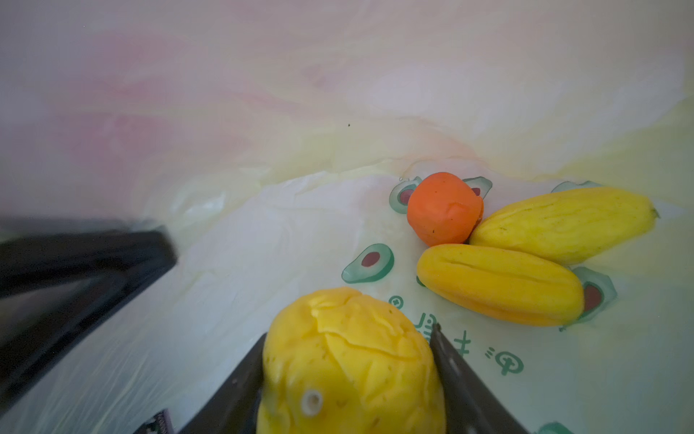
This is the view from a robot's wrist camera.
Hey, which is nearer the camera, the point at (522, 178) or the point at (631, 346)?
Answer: The point at (631, 346) is in front.
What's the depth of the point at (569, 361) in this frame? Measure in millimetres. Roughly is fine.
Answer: About 196 mm.
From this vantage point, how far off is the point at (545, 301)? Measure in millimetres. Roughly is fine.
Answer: Close to 183 mm.
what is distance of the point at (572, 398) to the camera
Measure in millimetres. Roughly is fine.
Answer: Roughly 185 mm.
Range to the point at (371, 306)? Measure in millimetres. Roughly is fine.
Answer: Its depth is about 88 mm.
